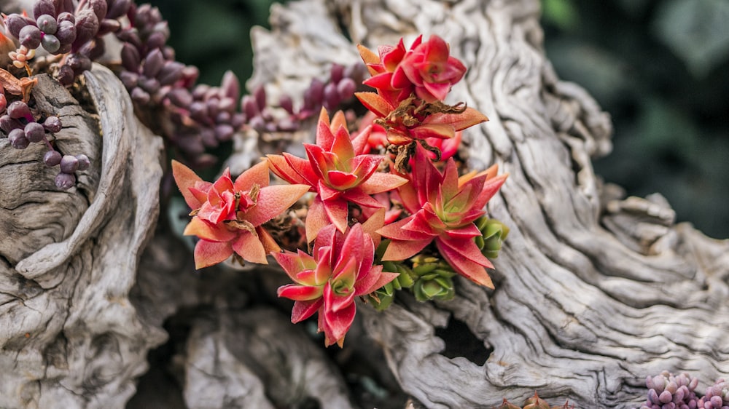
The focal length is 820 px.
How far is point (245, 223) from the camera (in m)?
0.31
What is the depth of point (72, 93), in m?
0.34
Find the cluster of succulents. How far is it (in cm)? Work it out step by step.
Pixel: (360, 196)
Opposite edges: (197, 263), (485, 117)
Span in pixels = sqrt((485 - 197)^2 + (263 - 117)^2) = 323 px
True span ≈ 12.3 cm
Distance = focal length * true span / span in pixels = 820 * 12.3 / 323 = 31.2 cm
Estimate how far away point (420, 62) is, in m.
0.29
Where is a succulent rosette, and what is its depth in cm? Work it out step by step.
Pixel: (443, 216)
Opposite edges: (449, 159), (453, 268)
Span in pixels = sqrt((453 - 449)^2 + (268 - 159)^2) = 109 px
True span ≈ 4.3 cm
Distance = focal length * true span / span in pixels = 820 * 4.3 / 109 = 32.3 cm
